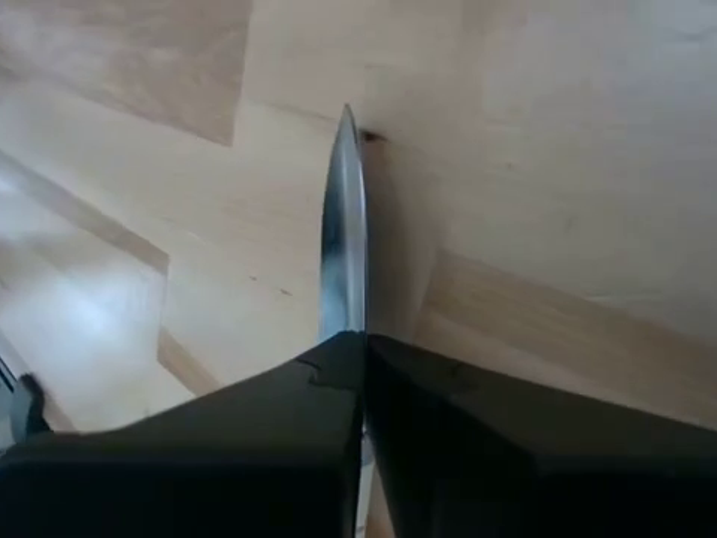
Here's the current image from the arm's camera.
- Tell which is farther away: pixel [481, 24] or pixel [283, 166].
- Pixel [283, 166]
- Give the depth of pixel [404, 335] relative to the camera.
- Approx. 10.6cm
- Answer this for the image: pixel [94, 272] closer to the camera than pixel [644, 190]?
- No
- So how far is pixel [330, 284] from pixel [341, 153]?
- Approx. 3.0cm
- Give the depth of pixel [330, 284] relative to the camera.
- Approx. 11.3cm
